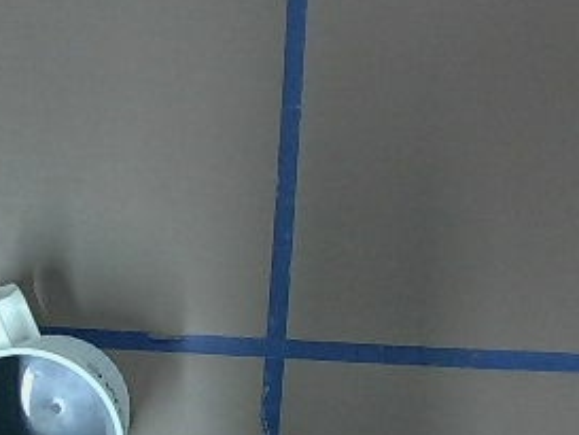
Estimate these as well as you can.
Need depth of the spot at pixel (191, 338) from the camera. Reply in plain English. -> About 49.8 centimeters from the camera.
How far is the spot at pixel (134, 336) from me, looking through this camera? Reply in plain English. -> I'd estimate 49.5 centimeters.
What is the depth value of the spot at pixel (268, 37)? Reply in plain English. -> I'd say 50.4 centimeters.
Estimate how far from the lens the spot at pixel (346, 209) is. Reply in plain English. -> Depth: 50.7 centimeters.
Could you work out the distance between the spot at pixel (391, 9) and the spot at pixel (20, 85)? Reply in plain English. -> Somewhere around 18.8 centimeters.
Distance between the spot at pixel (268, 37) and the spot at pixel (134, 336) please
Reply in plain English. -> It's about 16.4 centimeters.
